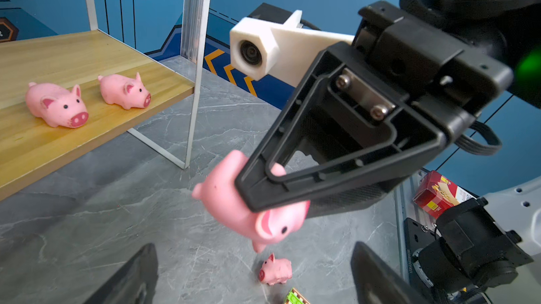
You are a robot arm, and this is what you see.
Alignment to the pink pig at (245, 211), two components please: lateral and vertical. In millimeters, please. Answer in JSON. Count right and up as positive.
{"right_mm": -5, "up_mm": 19}
